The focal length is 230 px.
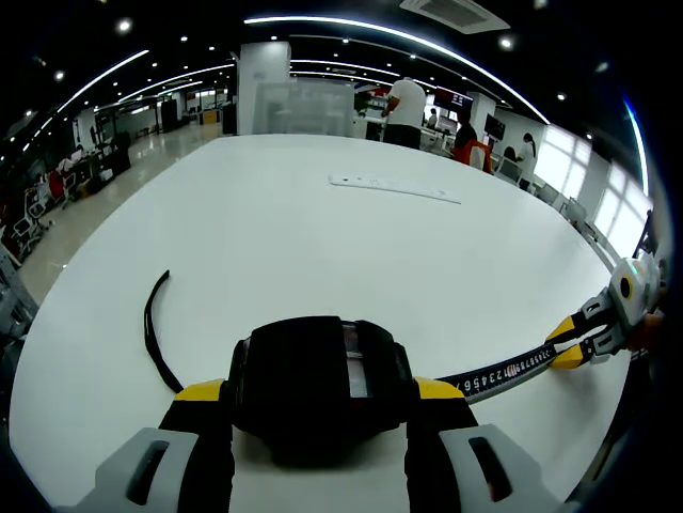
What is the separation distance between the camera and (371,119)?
3.25 m

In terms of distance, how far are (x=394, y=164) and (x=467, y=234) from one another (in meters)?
0.34

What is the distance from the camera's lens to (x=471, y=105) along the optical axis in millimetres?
2895

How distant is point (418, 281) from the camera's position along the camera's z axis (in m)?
0.22

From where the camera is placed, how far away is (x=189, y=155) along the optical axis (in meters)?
0.55

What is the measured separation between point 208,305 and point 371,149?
2.374ft

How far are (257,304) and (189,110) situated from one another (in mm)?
6753

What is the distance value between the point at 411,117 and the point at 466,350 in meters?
3.38

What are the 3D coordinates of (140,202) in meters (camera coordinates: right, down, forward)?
(-0.371, -0.134, 0.314)

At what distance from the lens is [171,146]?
10.538 ft

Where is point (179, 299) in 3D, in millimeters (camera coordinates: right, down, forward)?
(-139, 27, 176)

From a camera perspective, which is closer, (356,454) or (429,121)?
(356,454)

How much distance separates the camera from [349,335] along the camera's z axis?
8.0 cm

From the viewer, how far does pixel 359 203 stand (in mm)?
343

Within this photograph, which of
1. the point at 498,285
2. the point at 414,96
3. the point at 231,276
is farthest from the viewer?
the point at 414,96

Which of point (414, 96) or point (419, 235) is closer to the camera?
point (419, 235)

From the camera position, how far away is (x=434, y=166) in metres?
0.66

